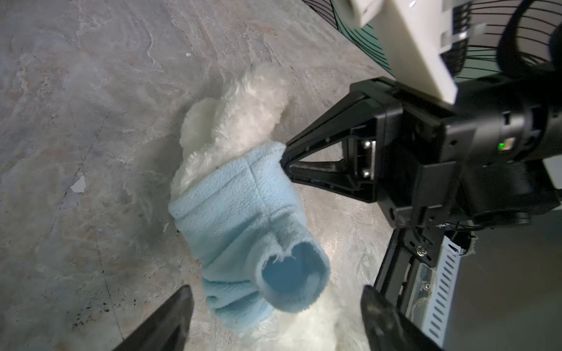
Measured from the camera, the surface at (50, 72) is 10.8 in away.
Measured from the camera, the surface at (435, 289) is 12.6 in away.
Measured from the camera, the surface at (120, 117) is 11.0 in away.
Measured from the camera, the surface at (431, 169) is 3.9 in away.
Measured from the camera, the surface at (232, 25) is 15.3 in away.
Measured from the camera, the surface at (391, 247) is 12.9 in away.
